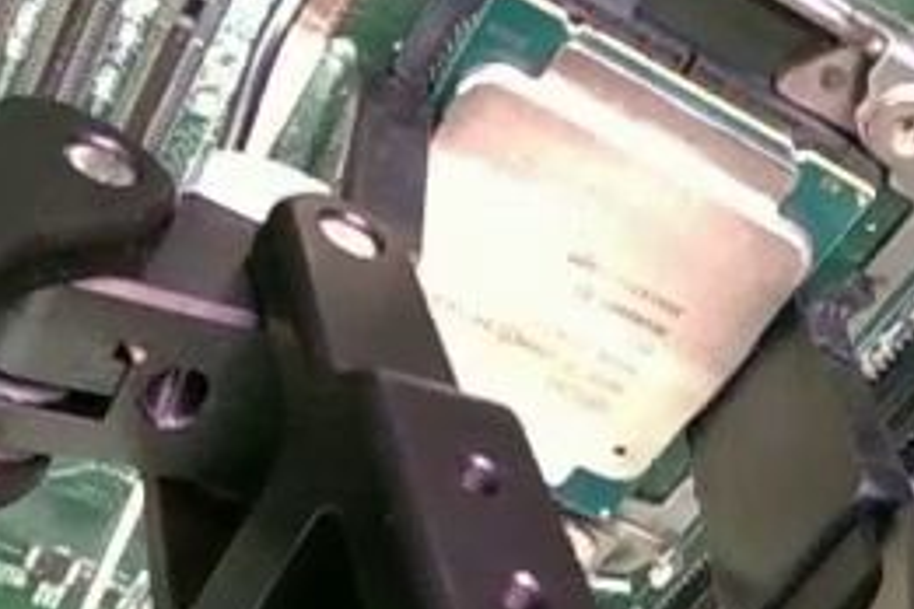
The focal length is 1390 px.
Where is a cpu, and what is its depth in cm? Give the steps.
Pixel: (600, 246)
Edges: (435, 131), (739, 362)
Size in pixels = √((739 − 435)² + (362 − 131)²) = 382 px
True size ≈ 4.2 cm
Distance from the camera = focal length × true size / size in pixels = 1390 × 4.2 / 382 = 15.3 cm
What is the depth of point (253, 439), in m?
0.108
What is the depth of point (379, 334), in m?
0.098
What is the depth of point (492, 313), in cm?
14.9
